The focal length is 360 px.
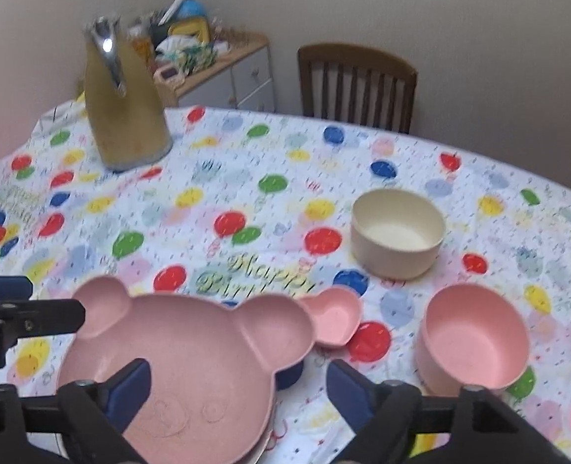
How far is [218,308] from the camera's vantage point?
0.313 meters

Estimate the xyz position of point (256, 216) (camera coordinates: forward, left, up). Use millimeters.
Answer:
(502, 39, 21)

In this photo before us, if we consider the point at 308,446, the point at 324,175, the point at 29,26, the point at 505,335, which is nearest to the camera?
the point at 308,446

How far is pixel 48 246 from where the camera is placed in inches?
18.28

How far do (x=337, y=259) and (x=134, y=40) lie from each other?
0.795 metres

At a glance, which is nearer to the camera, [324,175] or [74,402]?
[74,402]

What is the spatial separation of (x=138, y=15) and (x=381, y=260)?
3.870 feet

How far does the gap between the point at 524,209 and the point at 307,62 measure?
989 mm

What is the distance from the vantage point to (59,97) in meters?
0.855

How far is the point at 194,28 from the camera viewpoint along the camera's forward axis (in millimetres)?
1078

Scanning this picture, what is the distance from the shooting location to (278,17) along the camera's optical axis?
47.26 inches

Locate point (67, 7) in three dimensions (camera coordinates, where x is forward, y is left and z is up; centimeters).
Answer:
(78.3, 58.8, 67.8)

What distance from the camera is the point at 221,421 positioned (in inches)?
10.58

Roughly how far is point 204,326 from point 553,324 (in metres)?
0.397

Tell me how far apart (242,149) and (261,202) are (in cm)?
16.8

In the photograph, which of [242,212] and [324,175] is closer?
[242,212]

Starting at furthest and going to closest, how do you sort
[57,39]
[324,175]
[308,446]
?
[57,39] → [324,175] → [308,446]

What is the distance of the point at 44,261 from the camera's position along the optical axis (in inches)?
17.24

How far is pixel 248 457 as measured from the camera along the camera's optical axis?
237 millimetres

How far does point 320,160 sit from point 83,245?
1.279 feet

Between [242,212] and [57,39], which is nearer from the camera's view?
[242,212]

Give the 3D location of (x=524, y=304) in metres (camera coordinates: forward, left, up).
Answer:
(0.370, -0.290, -0.075)

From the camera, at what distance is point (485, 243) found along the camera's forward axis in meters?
0.449
